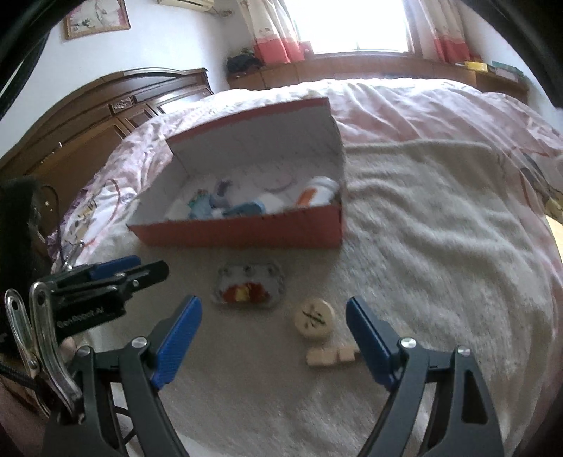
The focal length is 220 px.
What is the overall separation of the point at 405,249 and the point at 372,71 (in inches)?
92.94

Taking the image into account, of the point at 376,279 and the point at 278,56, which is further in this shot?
the point at 278,56

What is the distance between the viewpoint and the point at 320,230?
180mm

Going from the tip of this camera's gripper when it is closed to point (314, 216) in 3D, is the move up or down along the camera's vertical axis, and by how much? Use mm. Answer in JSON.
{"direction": "up", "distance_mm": 56}

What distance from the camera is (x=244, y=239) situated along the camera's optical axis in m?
0.21

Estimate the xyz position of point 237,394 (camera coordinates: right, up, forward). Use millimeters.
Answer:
(-27, -121, 137)

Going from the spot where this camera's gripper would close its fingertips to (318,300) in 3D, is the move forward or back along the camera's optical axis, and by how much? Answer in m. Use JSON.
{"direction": "forward", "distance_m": 0.027}

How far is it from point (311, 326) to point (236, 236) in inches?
4.38

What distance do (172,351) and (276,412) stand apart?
105 mm

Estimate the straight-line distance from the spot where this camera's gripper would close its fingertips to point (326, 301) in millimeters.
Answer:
58

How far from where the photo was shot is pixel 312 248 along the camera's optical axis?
0.659 ft

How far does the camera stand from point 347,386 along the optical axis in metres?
0.12

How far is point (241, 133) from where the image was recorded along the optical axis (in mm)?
287

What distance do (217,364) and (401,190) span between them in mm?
259

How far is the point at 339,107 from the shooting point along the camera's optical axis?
37.4 centimetres

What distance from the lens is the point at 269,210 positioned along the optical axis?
0.22m

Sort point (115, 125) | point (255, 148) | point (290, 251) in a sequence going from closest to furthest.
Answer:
point (290, 251)
point (255, 148)
point (115, 125)

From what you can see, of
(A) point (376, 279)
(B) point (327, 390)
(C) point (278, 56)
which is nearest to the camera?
(B) point (327, 390)

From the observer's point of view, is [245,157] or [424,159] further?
[245,157]

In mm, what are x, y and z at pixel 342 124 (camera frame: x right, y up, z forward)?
(128, 210, 335)

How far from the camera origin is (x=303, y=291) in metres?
0.18

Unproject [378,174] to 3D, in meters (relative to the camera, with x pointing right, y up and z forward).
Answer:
(0.132, 0.083, 0.235)

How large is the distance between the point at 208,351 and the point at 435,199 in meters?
0.28

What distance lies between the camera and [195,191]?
33.4cm

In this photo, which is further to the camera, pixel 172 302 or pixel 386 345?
pixel 172 302

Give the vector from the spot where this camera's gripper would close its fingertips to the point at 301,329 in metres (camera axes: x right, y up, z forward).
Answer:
(0.020, -0.029, 0.018)

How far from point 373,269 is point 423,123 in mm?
302
